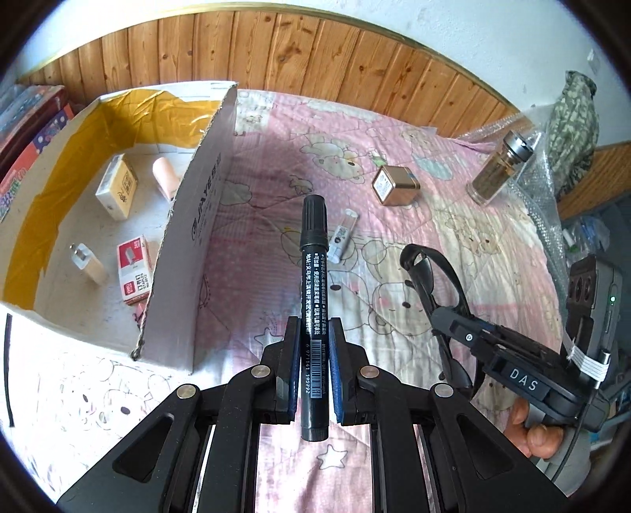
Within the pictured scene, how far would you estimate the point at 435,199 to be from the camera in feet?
1.272

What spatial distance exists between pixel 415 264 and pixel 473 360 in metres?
0.175

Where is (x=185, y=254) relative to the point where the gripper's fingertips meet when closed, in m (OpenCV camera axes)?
(-0.090, -0.040, 0.028)

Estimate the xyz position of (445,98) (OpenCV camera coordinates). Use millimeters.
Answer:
(361, -443, 476)

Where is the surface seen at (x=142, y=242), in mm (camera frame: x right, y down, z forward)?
(-182, -20, 215)

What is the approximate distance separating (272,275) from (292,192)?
0.408 feet

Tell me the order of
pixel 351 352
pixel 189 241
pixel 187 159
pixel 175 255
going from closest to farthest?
1. pixel 351 352
2. pixel 175 255
3. pixel 189 241
4. pixel 187 159

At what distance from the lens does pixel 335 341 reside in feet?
0.324

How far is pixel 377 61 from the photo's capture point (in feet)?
1.347

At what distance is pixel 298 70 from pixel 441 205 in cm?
43.3

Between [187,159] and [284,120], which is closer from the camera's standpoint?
[187,159]

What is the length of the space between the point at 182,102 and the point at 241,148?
0.125 metres

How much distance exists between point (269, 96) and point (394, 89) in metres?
0.309

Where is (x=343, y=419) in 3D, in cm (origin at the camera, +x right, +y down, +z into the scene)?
(1.0, 5.0, 6.5)

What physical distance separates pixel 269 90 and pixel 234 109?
321mm

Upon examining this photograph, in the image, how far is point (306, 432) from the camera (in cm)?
9.5

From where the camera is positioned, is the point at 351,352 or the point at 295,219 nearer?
the point at 351,352

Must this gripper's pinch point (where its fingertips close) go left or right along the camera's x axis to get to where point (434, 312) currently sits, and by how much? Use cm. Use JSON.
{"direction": "right", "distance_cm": 10.0}

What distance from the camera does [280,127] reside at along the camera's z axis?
1.271 feet

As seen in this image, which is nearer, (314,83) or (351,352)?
(351,352)

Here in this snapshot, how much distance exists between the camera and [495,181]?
38.7 cm

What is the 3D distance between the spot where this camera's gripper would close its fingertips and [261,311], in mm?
109

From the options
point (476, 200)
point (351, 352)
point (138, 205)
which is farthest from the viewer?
point (476, 200)

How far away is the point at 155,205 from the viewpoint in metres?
0.259

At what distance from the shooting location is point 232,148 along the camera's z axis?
28.7 centimetres

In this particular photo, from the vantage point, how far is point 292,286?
9.77 inches

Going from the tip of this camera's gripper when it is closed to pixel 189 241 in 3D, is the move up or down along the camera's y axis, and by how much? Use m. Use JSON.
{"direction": "up", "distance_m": 0.050}
